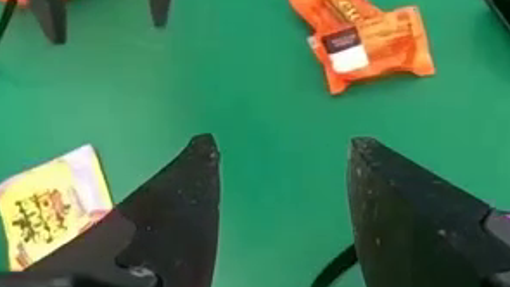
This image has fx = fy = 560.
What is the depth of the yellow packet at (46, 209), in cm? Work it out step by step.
Actual size ≈ 7.8 cm
Opposite edges: (6, 227), (106, 185)
Size in the image = √((106 − 6)² + (227 − 185)²) = 108 px
Depth = focal length × actual size ÷ size in the image = 560 × 7.8 ÷ 108 = 40.4 cm
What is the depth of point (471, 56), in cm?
42.5
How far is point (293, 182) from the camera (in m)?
0.39
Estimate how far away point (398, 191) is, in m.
0.09
